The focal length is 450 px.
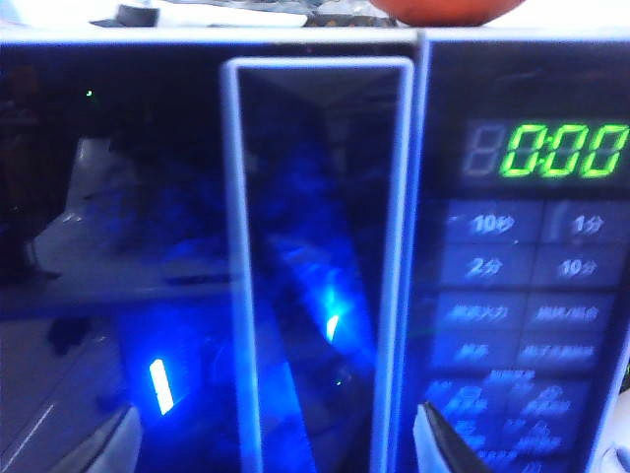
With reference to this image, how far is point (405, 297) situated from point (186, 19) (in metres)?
0.181

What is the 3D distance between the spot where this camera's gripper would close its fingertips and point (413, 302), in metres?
0.064

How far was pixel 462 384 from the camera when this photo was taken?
6.12 inches

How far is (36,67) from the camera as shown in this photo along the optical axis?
121 mm

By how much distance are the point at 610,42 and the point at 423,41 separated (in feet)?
0.159

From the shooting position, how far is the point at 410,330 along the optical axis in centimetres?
14.9

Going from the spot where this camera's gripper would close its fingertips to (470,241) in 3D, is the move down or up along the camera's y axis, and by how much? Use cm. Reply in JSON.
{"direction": "up", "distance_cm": 3.5}

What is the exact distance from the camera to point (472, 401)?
158 mm

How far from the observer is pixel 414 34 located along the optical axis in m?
0.116

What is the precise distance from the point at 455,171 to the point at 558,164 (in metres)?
0.029

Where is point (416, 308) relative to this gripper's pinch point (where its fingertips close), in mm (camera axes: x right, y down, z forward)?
(40, -13, 50)

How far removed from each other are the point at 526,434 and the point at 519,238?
0.076 metres

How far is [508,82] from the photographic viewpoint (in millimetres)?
119

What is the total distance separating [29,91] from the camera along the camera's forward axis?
0.404 feet

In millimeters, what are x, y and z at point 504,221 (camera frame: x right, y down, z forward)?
(55, -4, 134)

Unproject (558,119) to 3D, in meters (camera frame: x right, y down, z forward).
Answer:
(0.065, -0.031, 0.123)

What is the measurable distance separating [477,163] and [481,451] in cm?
10.8

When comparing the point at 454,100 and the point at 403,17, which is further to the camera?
the point at 403,17

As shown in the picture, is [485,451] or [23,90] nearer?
[23,90]

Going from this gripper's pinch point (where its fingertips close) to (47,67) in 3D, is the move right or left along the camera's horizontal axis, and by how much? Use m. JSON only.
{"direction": "left", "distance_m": 0.064}

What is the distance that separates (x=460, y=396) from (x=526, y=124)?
0.306ft

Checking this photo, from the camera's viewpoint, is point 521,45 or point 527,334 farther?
point 527,334

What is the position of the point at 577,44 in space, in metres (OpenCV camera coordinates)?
(0.066, -0.049, 0.116)

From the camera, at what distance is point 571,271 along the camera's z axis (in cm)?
13.8

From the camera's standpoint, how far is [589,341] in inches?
5.78
